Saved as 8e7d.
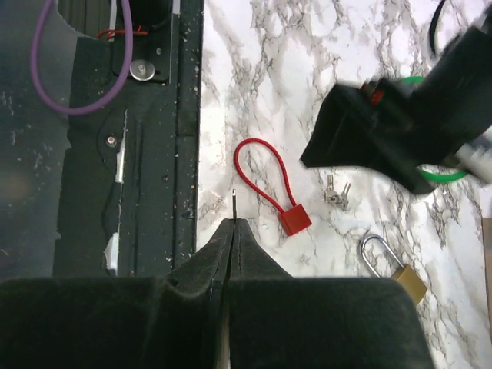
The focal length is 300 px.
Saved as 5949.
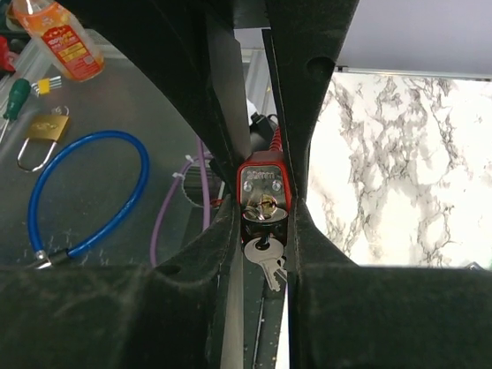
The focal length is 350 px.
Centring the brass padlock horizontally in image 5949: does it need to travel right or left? right
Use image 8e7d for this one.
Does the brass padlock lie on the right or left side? right
